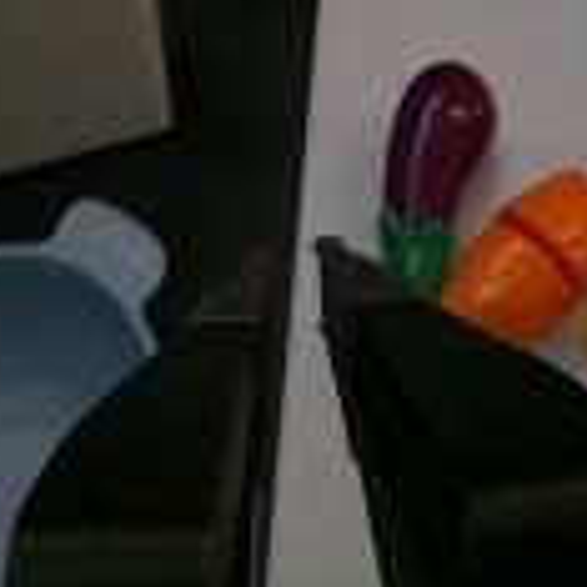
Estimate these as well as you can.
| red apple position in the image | no red apple visible |
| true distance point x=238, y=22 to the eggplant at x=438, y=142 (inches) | 4.1 |
